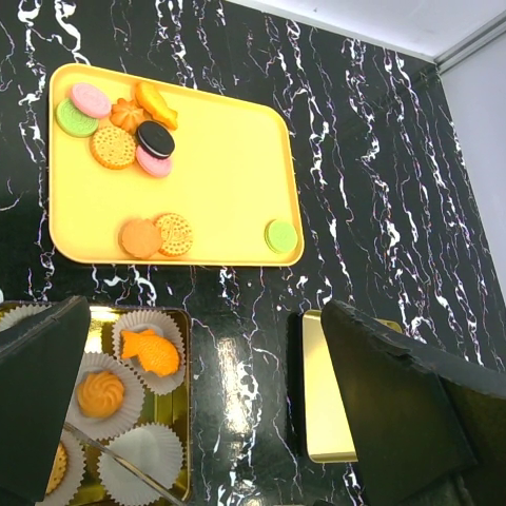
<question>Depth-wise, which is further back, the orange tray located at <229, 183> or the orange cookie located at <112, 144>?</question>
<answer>Probably the orange tray.</answer>
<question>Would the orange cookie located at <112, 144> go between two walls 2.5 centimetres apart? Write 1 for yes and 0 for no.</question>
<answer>0</answer>
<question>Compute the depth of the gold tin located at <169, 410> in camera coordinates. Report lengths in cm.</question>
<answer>About 38.4 centimetres.</answer>
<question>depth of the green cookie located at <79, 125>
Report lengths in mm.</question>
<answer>About 428 millimetres.</answer>
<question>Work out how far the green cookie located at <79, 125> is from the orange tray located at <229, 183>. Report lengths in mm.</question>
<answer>It comes to 186 millimetres.</answer>
